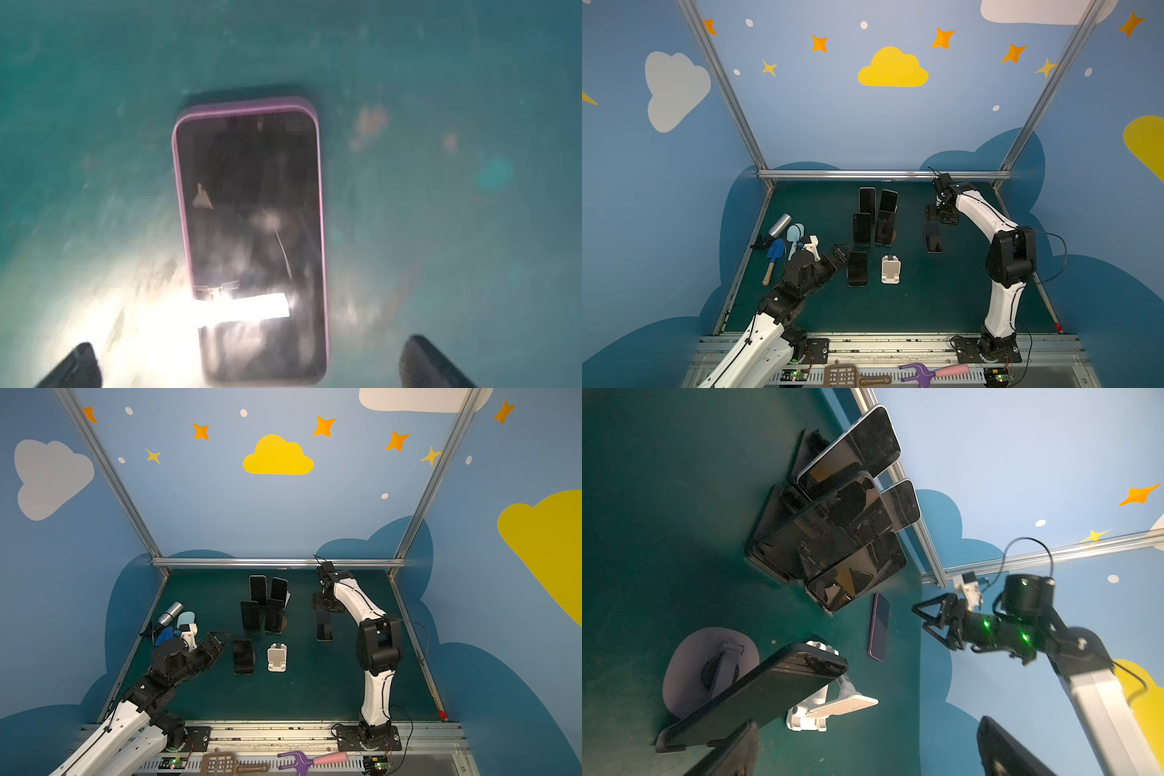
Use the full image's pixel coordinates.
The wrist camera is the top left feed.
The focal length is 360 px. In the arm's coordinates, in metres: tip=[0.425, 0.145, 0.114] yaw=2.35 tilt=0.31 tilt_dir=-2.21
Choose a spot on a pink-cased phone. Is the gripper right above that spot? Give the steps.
Pink-cased phone: at (249, 237)
Spot straight below the gripper: (247, 228)
Gap right in the picture: about 0.001 m
Gap up in the picture: about -0.006 m
Picture right, in the arm's axes = (cos(yaw), sin(yaw)) = (cos(2.35), sin(2.35)) = (-0.703, 0.711)
Picture up, in the arm's axes = (-sin(yaw), cos(yaw)) = (-0.711, -0.703)
Move = gap right * picture right + gap up * picture up = 0.001 * (-0.703, 0.711) + (-0.006) * (-0.711, -0.703) = (0.004, 0.005) m
Goal = tip + move = (0.425, 0.145) + (0.004, 0.005) = (0.429, 0.150) m
Distance to move = sqrt(0.004^2 + 0.005^2) = 0.006 m
Lined up (within 0.02 m)? 0.006 < 0.02, so yes
